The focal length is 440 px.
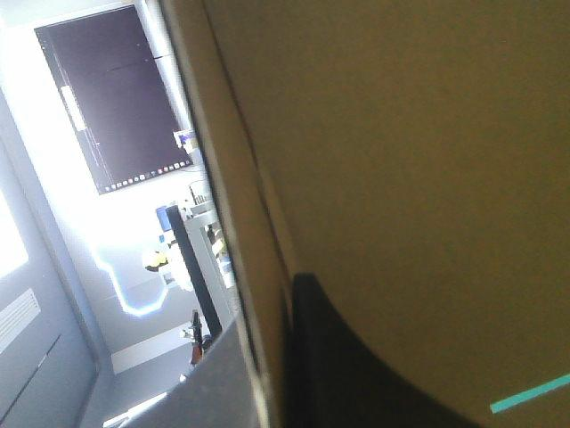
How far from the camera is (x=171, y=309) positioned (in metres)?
4.95

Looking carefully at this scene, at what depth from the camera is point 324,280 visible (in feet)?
0.51

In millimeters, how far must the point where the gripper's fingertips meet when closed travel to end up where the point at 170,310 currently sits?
5148

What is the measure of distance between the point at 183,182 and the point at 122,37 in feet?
5.00

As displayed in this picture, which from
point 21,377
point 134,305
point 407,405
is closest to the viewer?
point 407,405

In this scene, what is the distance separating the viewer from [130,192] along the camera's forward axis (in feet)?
15.05

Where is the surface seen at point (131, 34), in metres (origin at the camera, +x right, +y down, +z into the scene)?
(-1.459, -1.534, 4.319)

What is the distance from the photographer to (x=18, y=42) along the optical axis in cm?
409.0

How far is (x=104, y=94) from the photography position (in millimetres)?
4344

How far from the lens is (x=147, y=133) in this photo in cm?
450.3

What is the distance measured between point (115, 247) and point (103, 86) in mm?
1650

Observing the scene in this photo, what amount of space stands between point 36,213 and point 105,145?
0.93 metres

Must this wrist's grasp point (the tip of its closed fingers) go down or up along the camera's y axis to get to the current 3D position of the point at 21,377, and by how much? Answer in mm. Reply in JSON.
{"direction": "down", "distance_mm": 1408}

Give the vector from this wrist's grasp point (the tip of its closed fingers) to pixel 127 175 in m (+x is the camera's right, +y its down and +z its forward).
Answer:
(-1.576, -0.203, 4.411)

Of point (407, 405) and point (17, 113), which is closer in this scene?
point (407, 405)

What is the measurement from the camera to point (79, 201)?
14.741 ft

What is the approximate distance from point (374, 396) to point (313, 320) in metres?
0.03

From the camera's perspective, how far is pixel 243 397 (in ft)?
0.21

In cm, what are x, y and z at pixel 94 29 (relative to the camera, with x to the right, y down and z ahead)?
(-177.1, -154.0, 422.3)

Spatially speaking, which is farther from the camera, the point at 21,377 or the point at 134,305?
the point at 134,305

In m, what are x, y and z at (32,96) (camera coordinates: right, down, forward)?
(-2.356, -0.901, 4.213)

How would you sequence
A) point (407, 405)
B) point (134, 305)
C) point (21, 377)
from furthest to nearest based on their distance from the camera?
point (134, 305), point (21, 377), point (407, 405)

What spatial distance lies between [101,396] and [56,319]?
0.89 metres

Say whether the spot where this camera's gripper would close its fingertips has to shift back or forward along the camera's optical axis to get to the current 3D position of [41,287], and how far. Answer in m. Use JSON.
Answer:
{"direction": "forward", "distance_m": 3.992}

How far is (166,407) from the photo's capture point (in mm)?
63

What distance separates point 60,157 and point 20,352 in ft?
6.00

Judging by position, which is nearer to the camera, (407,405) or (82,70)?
(407,405)
